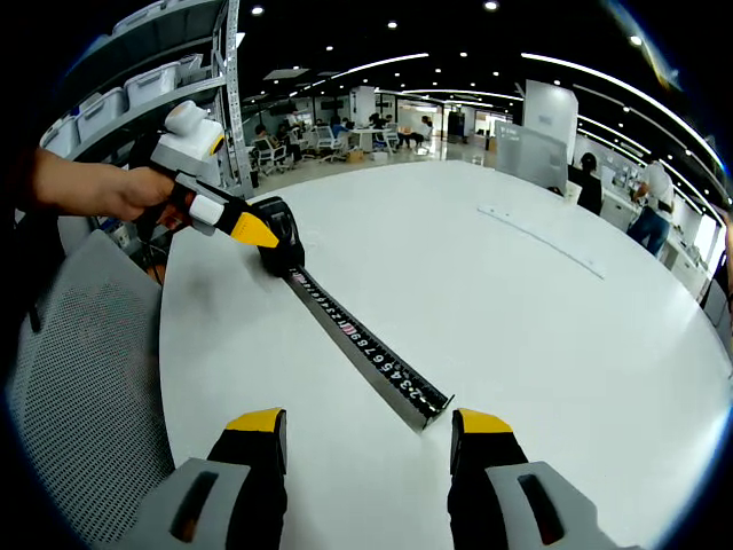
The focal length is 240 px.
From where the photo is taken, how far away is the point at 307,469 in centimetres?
12.2

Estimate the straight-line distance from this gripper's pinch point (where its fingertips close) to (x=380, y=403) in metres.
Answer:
0.039

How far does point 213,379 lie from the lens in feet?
0.552

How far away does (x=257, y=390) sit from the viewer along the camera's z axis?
165 millimetres

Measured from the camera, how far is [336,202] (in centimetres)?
46.3

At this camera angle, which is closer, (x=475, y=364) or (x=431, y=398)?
(x=431, y=398)

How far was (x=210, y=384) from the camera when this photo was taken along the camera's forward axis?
6.48 inches

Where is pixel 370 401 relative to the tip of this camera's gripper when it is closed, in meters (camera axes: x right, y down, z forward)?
(-0.004, 0.017, 0.036)

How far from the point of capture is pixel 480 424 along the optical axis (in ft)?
0.272

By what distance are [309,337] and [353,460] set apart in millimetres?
112

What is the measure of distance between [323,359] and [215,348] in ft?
0.361

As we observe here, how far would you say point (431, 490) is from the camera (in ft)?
0.362

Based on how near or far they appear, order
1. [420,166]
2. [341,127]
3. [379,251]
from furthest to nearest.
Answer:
[341,127]
[420,166]
[379,251]

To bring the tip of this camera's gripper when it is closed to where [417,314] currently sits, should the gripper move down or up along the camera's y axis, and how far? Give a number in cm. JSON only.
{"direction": "up", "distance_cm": 4.0}

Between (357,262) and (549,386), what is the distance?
0.810 ft

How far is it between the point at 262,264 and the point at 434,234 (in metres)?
0.249

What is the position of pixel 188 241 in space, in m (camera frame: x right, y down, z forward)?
(-0.381, -0.105, 0.393)

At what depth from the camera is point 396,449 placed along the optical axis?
5.28 inches

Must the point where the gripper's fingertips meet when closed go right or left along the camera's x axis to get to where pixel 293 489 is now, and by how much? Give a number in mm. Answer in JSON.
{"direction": "left", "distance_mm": 53}

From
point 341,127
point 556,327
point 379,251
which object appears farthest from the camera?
point 341,127

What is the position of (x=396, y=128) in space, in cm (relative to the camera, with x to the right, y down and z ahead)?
(57.8, -365.6, 455.7)

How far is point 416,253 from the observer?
1.001ft

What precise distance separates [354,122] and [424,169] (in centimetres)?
533.3

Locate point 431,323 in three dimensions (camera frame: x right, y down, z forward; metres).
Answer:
(0.055, 0.030, 0.217)

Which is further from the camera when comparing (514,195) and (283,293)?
(514,195)

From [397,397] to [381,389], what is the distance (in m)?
0.014

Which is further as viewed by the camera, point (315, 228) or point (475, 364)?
point (315, 228)
